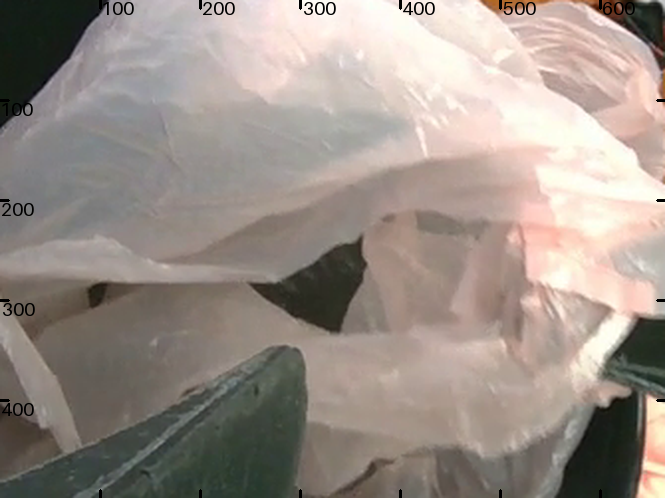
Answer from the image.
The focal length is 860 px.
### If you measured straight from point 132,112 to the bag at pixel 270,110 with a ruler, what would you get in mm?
30

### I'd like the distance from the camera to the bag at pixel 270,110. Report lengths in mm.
177

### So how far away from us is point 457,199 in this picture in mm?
167

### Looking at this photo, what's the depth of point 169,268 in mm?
197

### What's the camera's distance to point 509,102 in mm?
166

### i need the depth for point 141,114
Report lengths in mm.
188

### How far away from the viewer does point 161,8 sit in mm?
186

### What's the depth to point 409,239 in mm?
181

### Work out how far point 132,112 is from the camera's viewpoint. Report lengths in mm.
189

